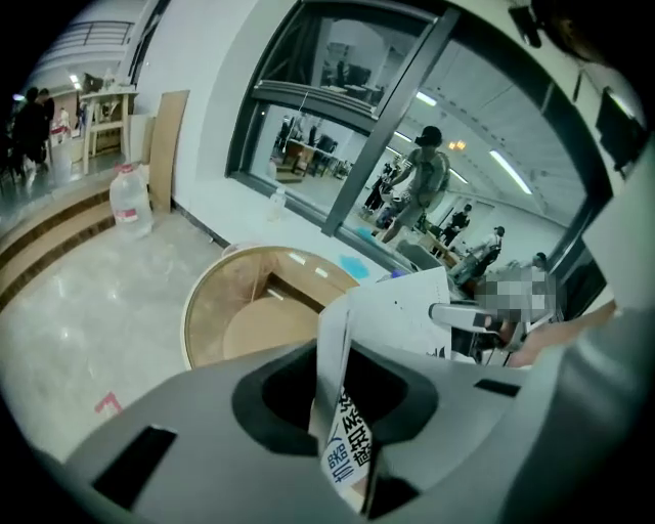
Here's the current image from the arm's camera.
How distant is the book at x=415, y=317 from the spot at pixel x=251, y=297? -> 72.7 centimetres
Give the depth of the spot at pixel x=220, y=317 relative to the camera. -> 45.3 centimetres
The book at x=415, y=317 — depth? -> 18.5 centimetres
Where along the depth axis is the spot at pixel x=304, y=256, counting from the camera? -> 64.4 centimetres
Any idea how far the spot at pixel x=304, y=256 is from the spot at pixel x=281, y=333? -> 33.8 centimetres
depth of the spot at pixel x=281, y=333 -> 60.0 centimetres
